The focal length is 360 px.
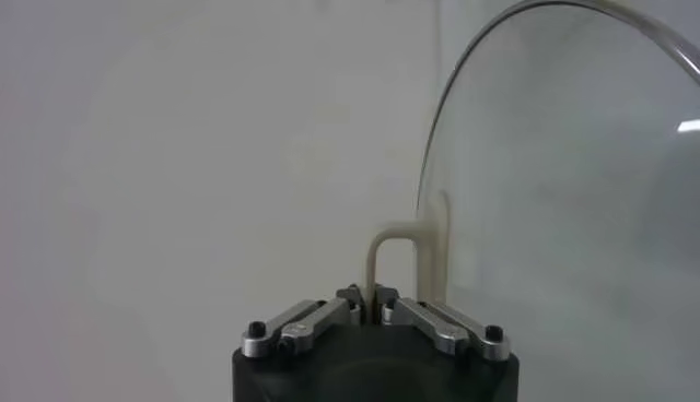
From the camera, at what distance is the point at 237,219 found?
1.855 ft

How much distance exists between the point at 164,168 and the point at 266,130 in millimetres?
170

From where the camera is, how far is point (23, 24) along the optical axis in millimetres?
531

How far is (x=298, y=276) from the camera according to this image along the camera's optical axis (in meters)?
0.576

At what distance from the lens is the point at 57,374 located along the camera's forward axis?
588 mm

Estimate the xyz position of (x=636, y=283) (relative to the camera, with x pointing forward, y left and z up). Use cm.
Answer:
(23.2, -18.5, -5.3)

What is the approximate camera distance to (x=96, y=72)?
54.0 centimetres

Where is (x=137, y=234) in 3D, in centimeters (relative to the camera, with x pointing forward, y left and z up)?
(56.7, 34.0, -5.0)

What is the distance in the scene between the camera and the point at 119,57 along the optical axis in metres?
0.537

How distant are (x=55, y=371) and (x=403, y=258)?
1.975 ft

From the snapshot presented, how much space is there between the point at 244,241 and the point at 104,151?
25.7 cm

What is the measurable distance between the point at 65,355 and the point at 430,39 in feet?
2.540

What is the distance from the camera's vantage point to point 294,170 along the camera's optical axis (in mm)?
560

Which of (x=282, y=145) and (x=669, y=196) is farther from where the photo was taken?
(x=282, y=145)

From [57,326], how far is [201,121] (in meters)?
0.412

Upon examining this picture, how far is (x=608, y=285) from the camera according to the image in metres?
0.254

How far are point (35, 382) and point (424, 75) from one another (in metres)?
0.804

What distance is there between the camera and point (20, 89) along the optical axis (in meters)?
0.543

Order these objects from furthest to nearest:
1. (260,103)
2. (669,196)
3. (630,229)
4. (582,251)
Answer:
(260,103), (582,251), (630,229), (669,196)

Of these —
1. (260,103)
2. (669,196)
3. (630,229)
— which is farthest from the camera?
(260,103)

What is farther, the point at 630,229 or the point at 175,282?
the point at 175,282

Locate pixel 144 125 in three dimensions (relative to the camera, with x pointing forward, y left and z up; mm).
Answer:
(549, 318, 119)

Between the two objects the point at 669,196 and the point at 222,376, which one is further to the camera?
the point at 222,376
